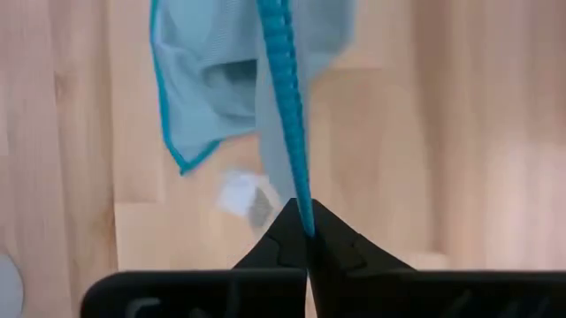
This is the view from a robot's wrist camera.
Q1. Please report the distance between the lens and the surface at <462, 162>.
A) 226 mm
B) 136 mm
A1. A

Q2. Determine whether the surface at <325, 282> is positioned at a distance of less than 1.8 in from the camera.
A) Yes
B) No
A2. B

